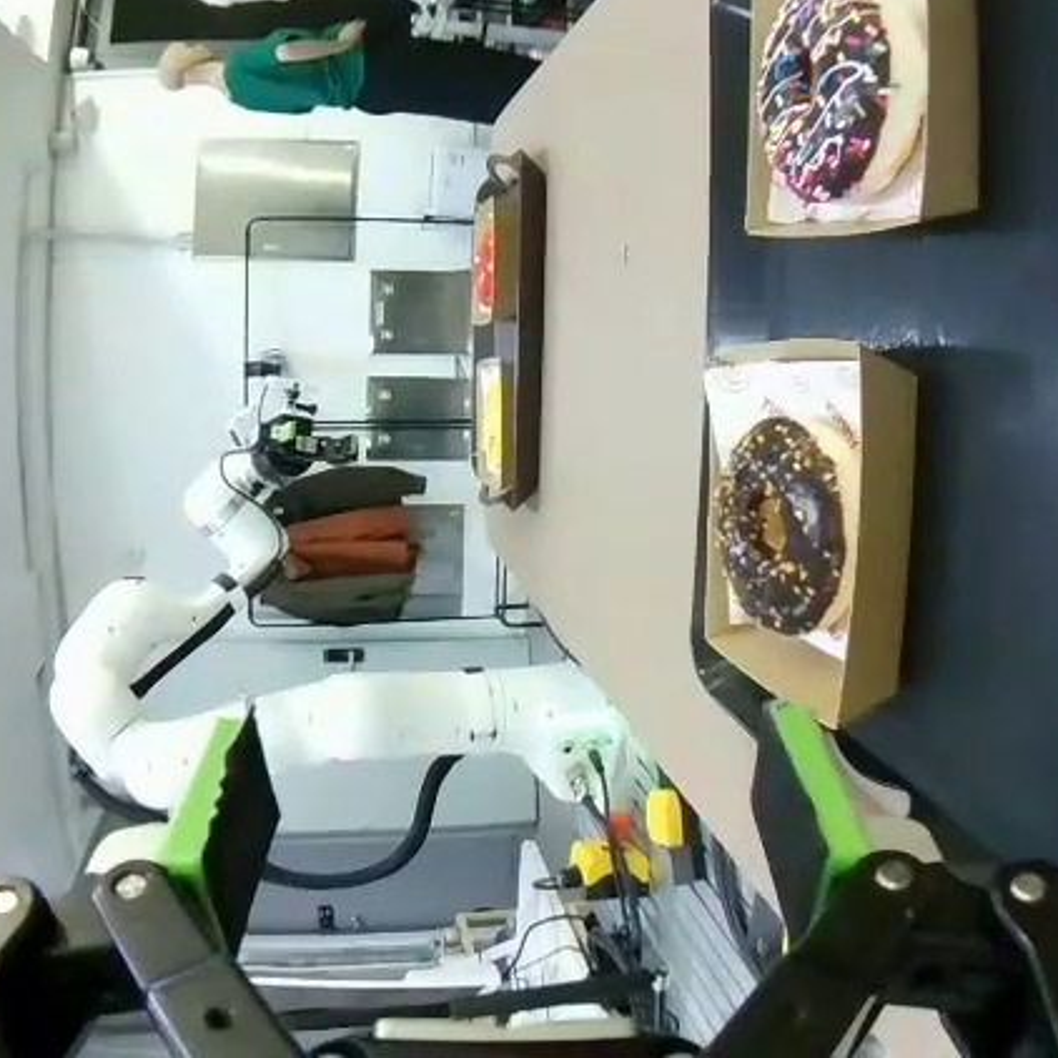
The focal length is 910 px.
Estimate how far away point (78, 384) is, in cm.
421.9
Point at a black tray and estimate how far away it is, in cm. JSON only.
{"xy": [1026, 307], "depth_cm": 26.0}
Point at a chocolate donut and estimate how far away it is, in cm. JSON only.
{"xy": [780, 505], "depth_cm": 36.6}
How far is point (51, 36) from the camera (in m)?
3.732
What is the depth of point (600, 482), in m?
0.748
